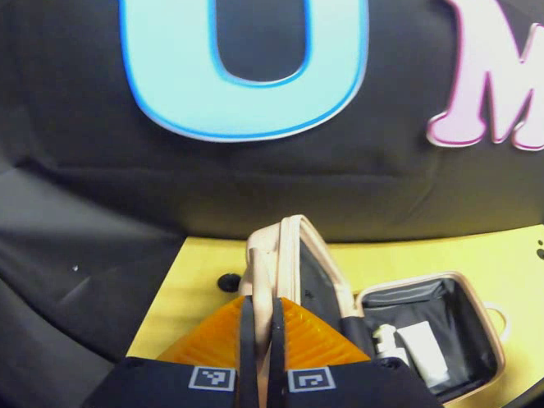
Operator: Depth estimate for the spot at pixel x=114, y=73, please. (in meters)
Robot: Close to 0.267 m.
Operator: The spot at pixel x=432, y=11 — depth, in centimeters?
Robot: The camera is 19.6 cm from the spot at pixel x=432, y=11.
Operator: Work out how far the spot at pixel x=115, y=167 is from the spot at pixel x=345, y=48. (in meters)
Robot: Approximately 0.424 m.
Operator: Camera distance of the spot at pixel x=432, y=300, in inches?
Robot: 17.9 in, roughly.
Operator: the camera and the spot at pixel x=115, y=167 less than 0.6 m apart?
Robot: Yep.
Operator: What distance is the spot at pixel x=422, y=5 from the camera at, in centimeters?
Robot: About 19.4 cm from the camera.
